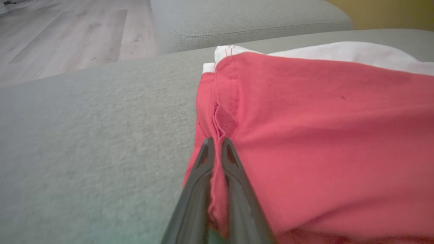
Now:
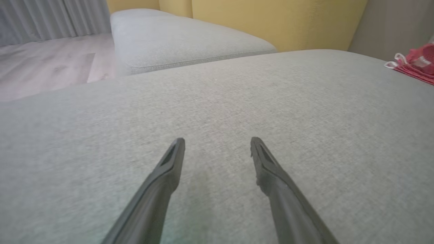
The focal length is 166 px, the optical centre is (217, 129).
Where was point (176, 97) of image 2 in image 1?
hidden
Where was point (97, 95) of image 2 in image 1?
[166, 87]
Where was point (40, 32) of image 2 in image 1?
out of view
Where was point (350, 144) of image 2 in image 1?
out of view
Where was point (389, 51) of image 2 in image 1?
out of view
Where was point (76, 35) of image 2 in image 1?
out of view
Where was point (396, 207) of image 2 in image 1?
out of view
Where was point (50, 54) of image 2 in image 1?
[83, 9]
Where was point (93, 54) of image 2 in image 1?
[125, 11]
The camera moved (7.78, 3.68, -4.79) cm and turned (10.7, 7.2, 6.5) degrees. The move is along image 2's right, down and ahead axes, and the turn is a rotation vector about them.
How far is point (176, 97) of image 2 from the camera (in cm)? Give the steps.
Same point in image 1: hidden, so can't triangulate
Depth ≈ 18.5 cm
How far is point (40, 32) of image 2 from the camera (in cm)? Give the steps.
Same point in image 1: out of view, so can't triangulate
Depth ≈ 233.4 cm
